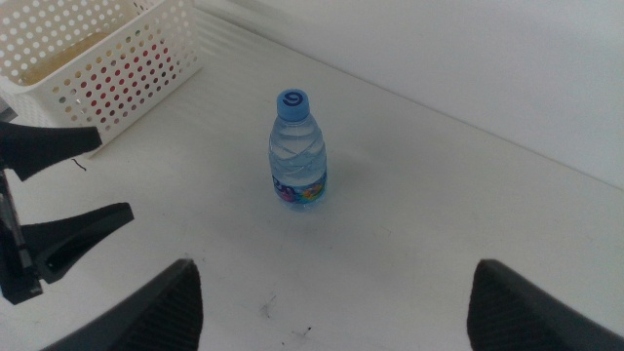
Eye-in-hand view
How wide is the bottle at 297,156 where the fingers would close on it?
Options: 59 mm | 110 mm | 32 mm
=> 59 mm
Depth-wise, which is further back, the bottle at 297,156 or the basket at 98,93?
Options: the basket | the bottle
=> the basket
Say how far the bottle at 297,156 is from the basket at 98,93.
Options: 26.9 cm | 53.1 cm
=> 26.9 cm
